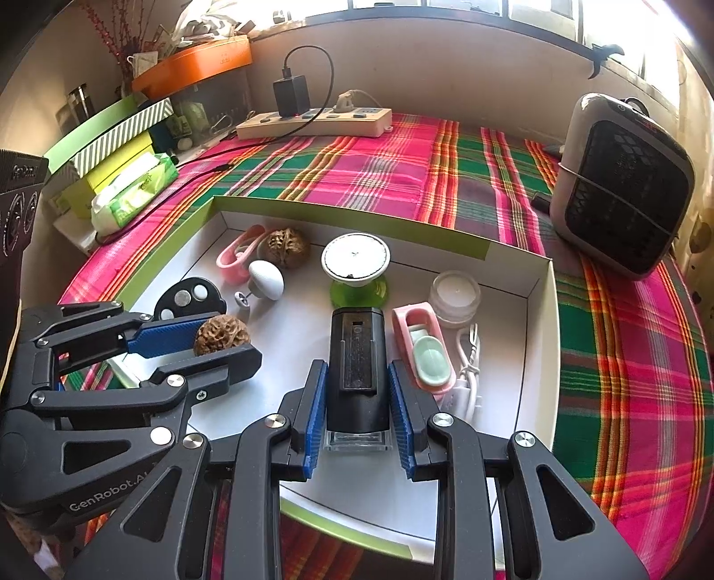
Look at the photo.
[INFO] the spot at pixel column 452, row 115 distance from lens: 381 millimetres
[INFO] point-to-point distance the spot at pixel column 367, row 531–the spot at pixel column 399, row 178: 265 millimetres
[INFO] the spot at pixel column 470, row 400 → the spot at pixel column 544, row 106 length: 491 millimetres
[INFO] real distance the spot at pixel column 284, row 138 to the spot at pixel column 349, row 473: 417 millimetres
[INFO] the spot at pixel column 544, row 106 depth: 290 millimetres
